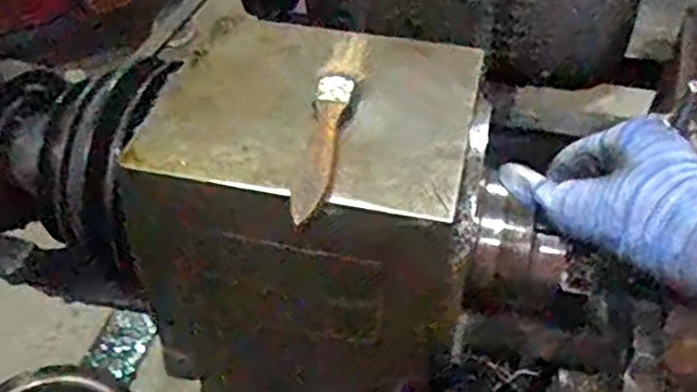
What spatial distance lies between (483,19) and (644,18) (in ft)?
1.834

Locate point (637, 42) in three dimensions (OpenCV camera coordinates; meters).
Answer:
(0.422, -0.224, 1.088)

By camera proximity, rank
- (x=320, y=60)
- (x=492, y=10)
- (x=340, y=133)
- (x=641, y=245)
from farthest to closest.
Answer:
1. (x=492, y=10)
2. (x=320, y=60)
3. (x=340, y=133)
4. (x=641, y=245)

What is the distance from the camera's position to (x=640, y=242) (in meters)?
0.340

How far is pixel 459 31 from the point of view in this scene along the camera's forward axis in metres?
0.633

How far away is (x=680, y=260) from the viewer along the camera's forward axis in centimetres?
33.2

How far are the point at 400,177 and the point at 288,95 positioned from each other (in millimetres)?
87

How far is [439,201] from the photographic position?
1.176ft

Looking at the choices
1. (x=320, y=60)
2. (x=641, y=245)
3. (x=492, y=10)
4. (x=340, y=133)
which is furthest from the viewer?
(x=492, y=10)

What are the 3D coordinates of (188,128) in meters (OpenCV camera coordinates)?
(-0.085, -0.036, 0.397)

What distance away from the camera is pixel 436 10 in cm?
62.9

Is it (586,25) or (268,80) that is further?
(586,25)

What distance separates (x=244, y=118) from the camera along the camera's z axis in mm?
402

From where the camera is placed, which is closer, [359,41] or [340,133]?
[340,133]

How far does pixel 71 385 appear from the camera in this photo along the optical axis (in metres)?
0.556

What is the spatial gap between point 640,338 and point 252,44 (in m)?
0.286

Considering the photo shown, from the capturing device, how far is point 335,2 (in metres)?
0.672

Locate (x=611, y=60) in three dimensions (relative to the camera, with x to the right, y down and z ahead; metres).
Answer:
(0.233, -0.120, 0.663)

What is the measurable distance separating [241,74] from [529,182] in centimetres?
17.4

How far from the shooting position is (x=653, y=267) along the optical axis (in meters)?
0.343

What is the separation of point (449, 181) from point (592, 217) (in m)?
0.069

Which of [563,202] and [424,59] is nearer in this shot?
[563,202]

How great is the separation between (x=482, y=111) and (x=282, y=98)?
111 mm
